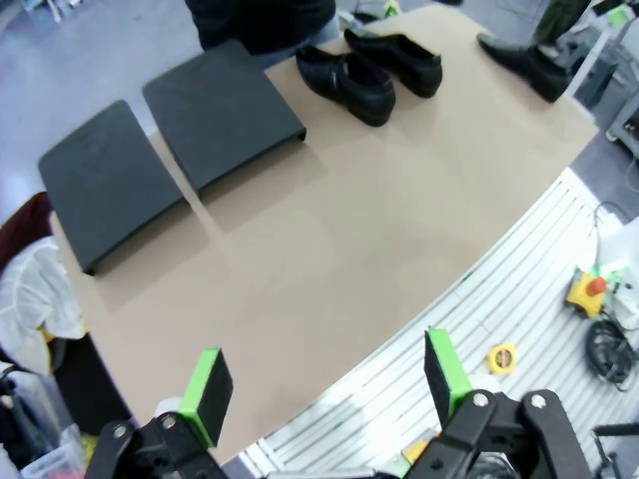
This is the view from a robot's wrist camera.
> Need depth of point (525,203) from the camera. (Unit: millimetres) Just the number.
629
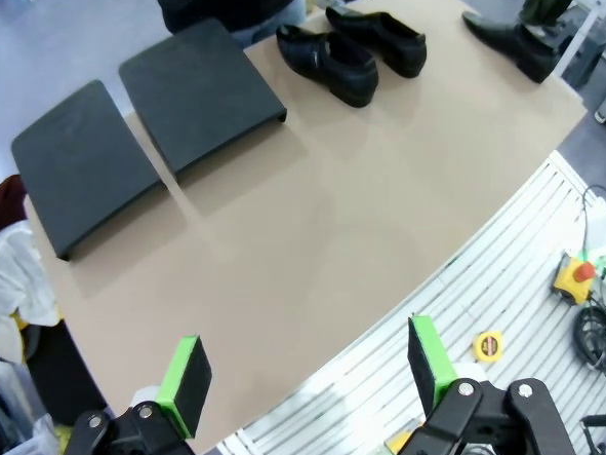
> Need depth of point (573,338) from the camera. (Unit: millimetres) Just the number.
637
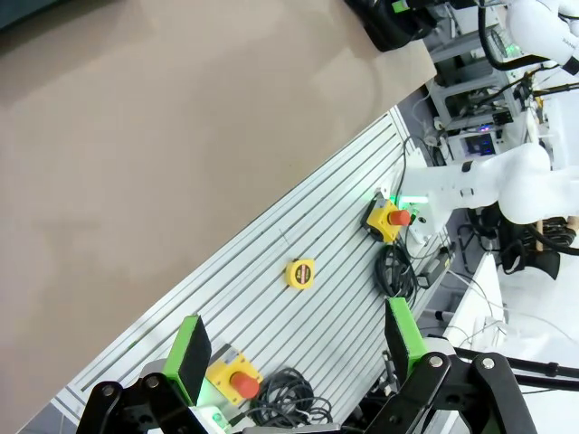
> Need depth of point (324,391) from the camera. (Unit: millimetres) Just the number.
703
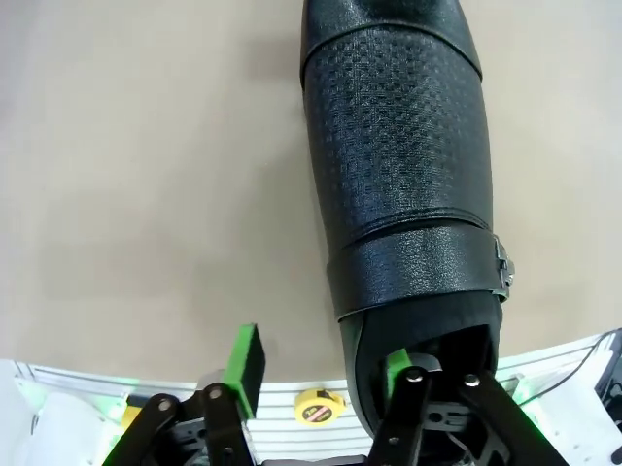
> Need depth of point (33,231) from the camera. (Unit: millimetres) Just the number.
180
